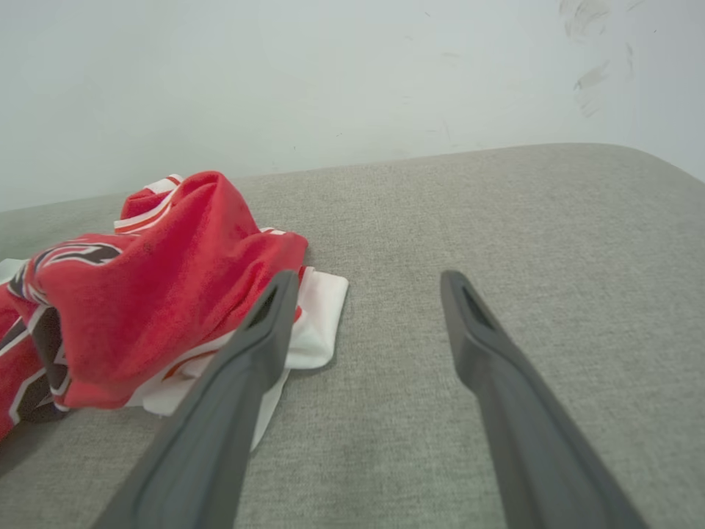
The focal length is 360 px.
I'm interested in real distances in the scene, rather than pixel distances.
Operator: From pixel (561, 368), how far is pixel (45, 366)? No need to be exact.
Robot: 0.23m.
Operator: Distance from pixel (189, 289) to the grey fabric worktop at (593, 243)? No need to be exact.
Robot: 0.24m.
